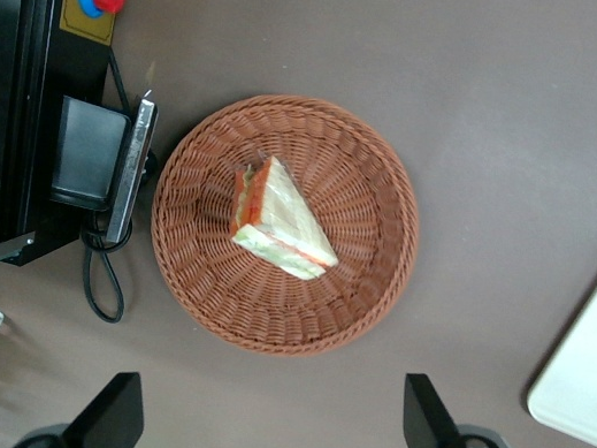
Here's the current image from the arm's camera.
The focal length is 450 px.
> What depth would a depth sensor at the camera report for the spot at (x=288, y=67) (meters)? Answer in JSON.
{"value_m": 0.501}
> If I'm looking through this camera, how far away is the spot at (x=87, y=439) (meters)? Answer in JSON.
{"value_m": 0.112}
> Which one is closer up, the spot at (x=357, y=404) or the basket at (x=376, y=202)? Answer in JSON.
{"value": "basket at (x=376, y=202)"}
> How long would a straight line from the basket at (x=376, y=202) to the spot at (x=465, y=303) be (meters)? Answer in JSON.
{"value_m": 0.176}
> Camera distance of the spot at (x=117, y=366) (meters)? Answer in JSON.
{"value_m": 0.601}
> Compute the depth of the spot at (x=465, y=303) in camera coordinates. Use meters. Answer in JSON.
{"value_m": 0.551}
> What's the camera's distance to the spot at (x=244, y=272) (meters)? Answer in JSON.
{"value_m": 0.543}
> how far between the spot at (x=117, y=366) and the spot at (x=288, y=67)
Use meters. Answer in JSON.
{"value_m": 0.445}
